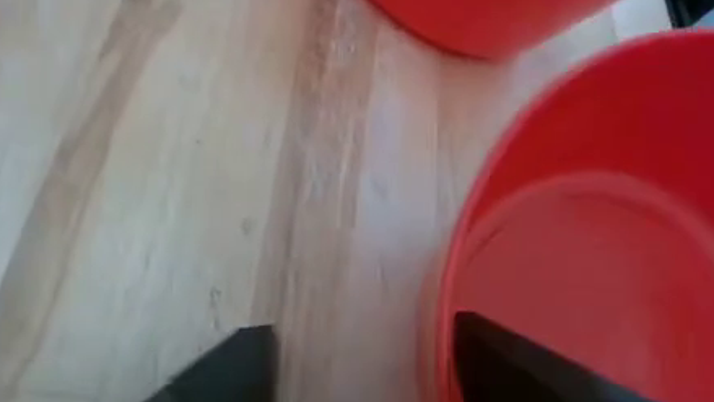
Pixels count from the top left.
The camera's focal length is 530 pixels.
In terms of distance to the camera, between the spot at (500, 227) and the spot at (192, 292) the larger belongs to the spot at (500, 227).
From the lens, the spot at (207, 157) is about 122 mm away.
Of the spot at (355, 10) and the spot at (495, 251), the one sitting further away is the spot at (355, 10).
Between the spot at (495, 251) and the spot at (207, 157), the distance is 72 mm.
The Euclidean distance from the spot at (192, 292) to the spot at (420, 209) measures 68 mm.
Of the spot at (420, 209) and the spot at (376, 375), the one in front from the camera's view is the spot at (376, 375).
